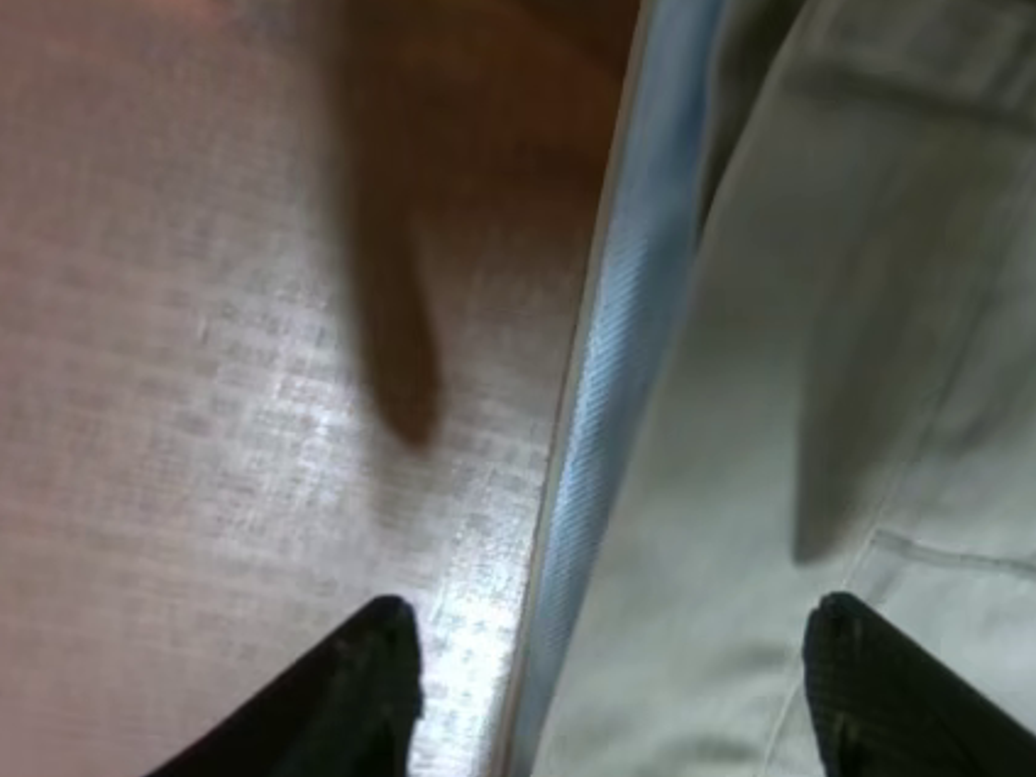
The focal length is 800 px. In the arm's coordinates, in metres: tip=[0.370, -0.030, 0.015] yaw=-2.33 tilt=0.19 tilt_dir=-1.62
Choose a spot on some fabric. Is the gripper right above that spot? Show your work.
Fabric: at (1017, 423)
Going straight down, the gripper lands at: (583, 522)
Gap right in the image: about 0.063 m
Gap up in the image: about 0.016 m
Image right, in the arm's axes = (cos(yaw), sin(yaw)) = (cos(-2.33), sin(-2.33)) = (-0.688, -0.725)
Image up, in the arm's axes = (-sin(yaw), cos(yaw)) = (0.725, -0.688)
Move = gap right * image right + gap up * image up = 0.063 * (-0.688, -0.725) + 0.016 * (0.725, -0.688) = (-0.032, -0.057) m
Goal = tip + move = (0.370, -0.030) + (-0.032, -0.057) = (0.338, -0.087) m
Length of the move = sqrt((-0.032)^2 + (-0.057)^2) = 0.065 m
Lined up (within 0.02 m)? 0.065 >= 0.02, so no
